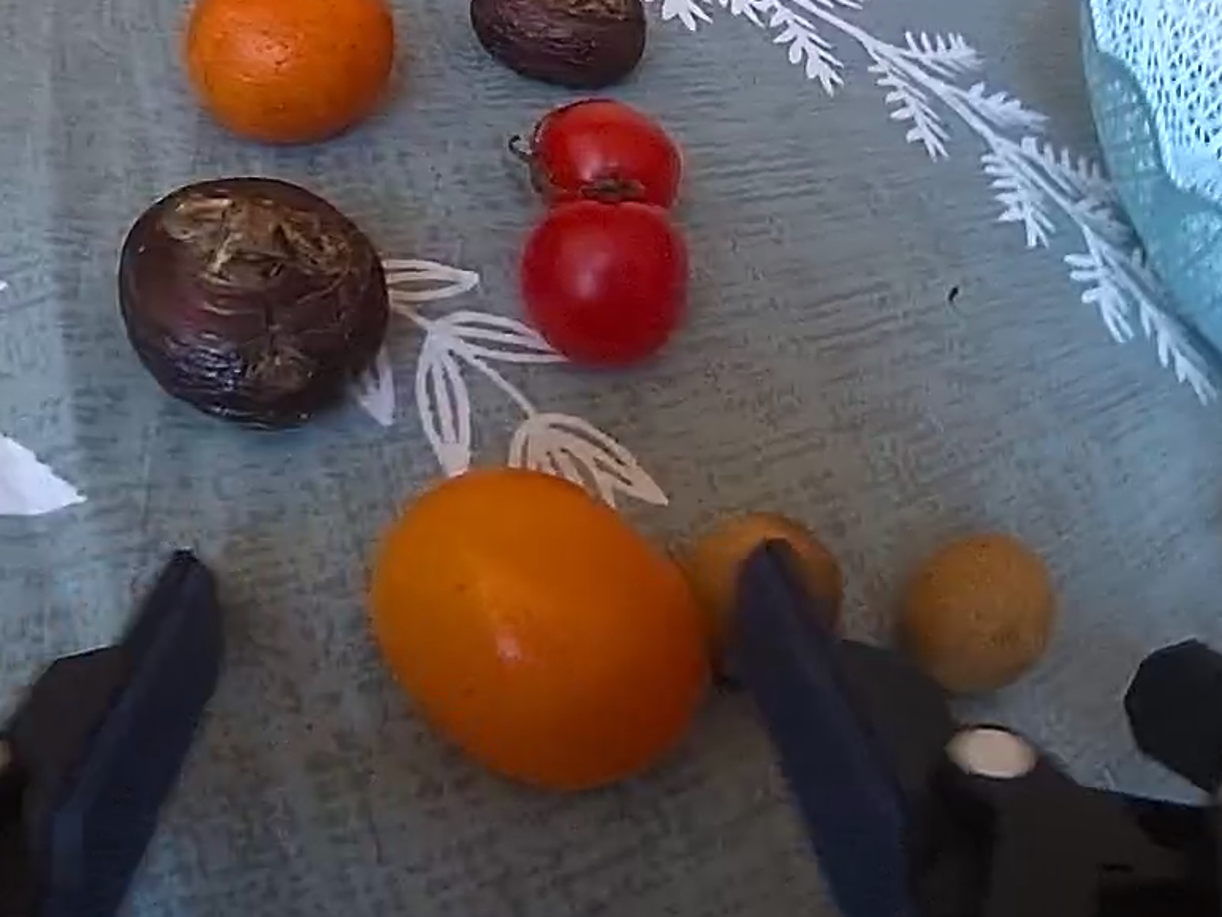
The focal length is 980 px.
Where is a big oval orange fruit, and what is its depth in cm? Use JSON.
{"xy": [535, 627], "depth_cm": 10.5}
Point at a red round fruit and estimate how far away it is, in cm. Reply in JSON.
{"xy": [607, 271], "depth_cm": 15.7}
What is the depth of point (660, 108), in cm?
22.0
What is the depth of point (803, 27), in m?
0.260
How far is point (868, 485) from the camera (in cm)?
16.6
